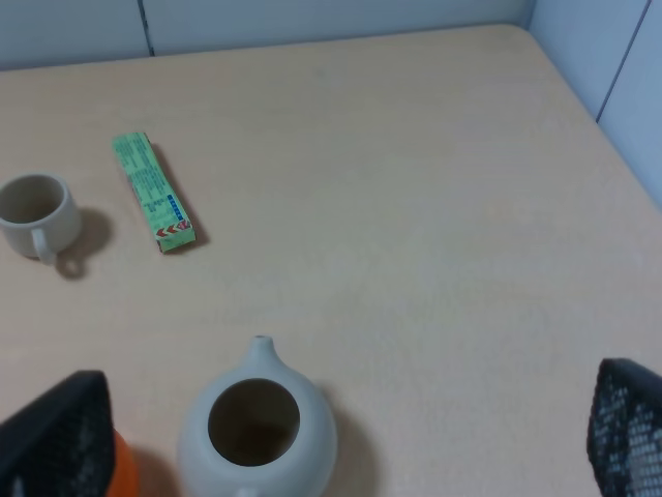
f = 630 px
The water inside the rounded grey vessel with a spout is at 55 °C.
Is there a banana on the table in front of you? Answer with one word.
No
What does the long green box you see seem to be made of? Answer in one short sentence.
It seems to be made of thin cardboard.
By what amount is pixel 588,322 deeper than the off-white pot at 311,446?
about 12.6 centimetres
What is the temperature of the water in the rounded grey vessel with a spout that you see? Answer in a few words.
55 °C
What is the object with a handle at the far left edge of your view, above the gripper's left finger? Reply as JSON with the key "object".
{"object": "cup"}
